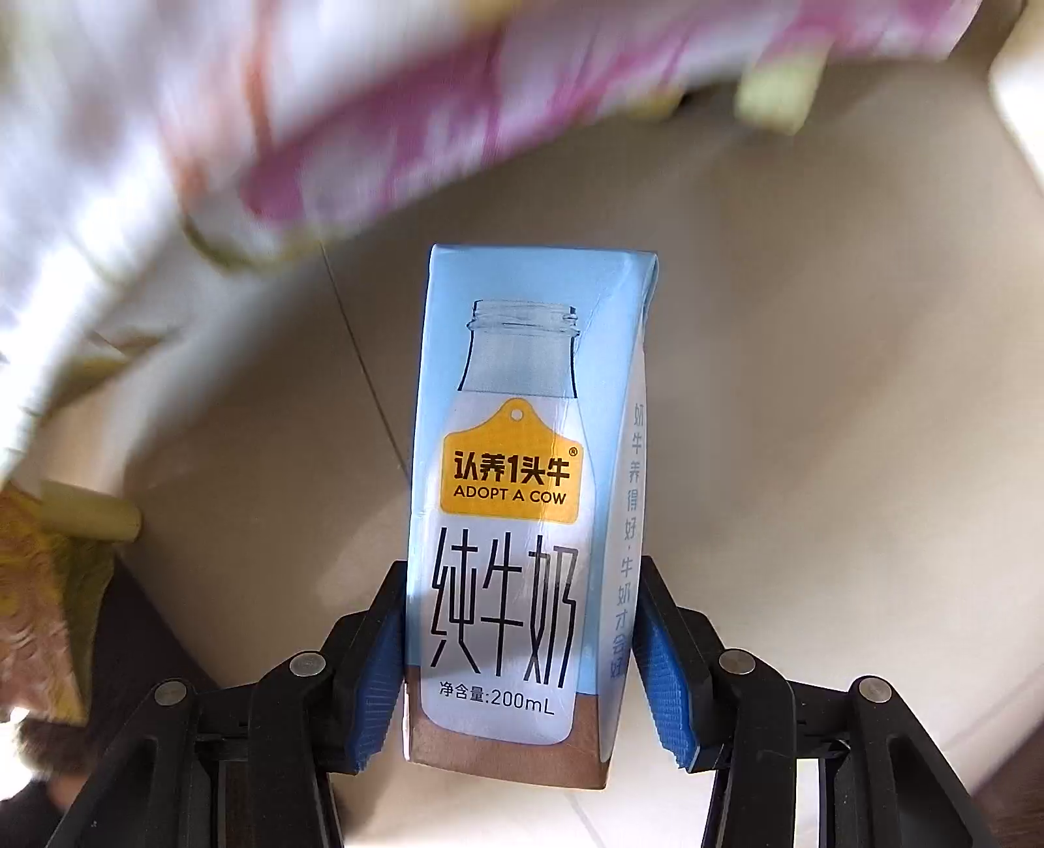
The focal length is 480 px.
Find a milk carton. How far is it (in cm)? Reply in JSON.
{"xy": [522, 496], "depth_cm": 9.1}
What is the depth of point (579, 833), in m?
0.143
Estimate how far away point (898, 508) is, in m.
0.130
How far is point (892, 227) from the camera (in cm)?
12.7
